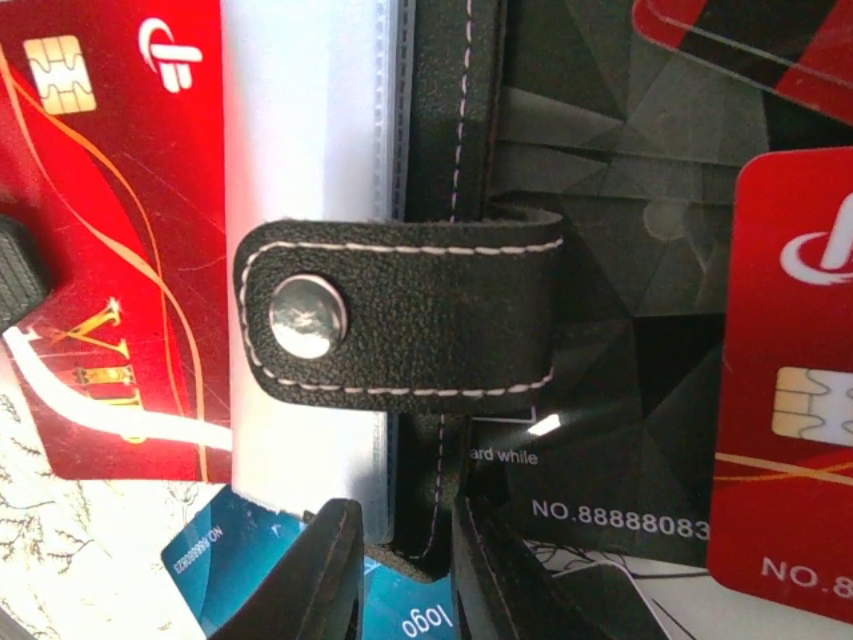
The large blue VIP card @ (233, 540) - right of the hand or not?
no

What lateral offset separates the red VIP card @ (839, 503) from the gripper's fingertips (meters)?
0.048 meters to the right

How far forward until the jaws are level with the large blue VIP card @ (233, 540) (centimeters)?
2.3 centimeters

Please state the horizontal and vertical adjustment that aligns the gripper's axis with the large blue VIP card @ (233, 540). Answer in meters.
0.041 meters to the left and 0.028 meters down

